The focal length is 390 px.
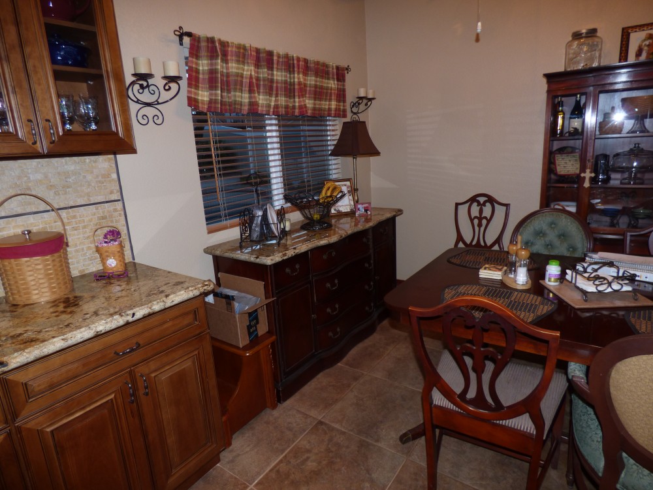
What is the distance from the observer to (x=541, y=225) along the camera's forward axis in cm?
234

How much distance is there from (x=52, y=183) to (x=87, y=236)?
276mm

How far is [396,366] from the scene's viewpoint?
2.63m

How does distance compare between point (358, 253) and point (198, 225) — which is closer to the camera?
point (198, 225)

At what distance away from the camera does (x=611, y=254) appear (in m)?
1.87

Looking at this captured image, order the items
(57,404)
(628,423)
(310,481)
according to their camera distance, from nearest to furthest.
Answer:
(628,423) < (57,404) < (310,481)

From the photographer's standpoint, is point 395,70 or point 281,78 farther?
point 395,70

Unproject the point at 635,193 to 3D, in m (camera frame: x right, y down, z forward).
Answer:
(2.08, -0.34, 2.61)

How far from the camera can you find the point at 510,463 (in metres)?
1.80

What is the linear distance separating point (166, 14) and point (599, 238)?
120 inches

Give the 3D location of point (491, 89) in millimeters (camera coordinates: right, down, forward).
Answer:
(1318, -1240, 3105)

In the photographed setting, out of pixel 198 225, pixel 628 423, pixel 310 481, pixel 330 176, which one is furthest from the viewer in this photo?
pixel 330 176

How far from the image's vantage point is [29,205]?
1.64 m

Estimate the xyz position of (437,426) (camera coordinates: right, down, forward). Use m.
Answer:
(0.45, 0.74, 1.57)

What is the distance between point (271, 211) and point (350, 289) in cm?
83

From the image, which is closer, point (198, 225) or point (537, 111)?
point (198, 225)

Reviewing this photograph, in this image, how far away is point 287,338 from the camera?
7.39 feet

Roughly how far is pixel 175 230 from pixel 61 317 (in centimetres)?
92

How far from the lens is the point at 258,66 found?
2477 mm

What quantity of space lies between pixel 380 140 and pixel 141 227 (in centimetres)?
244

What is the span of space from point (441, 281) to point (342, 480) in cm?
101

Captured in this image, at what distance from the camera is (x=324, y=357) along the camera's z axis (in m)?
2.55

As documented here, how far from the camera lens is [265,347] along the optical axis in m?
2.12
